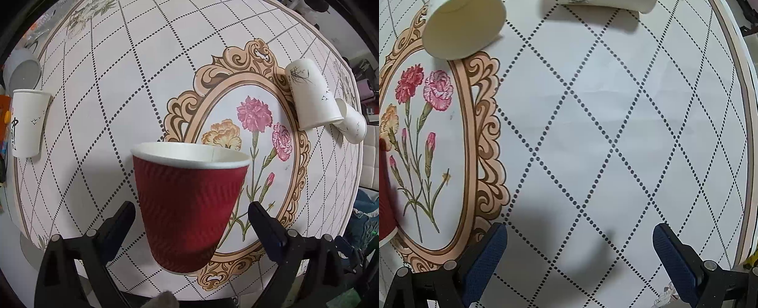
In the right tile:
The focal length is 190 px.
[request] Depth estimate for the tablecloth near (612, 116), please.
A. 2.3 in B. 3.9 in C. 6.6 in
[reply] C. 6.6 in
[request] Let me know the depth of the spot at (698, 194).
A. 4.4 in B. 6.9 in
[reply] B. 6.9 in
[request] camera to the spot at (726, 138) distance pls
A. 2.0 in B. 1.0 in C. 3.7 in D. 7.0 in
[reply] D. 7.0 in
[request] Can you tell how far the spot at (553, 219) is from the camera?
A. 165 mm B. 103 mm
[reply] A. 165 mm
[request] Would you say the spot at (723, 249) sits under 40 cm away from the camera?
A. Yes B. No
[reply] A. Yes
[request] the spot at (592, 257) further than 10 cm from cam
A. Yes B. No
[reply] A. Yes
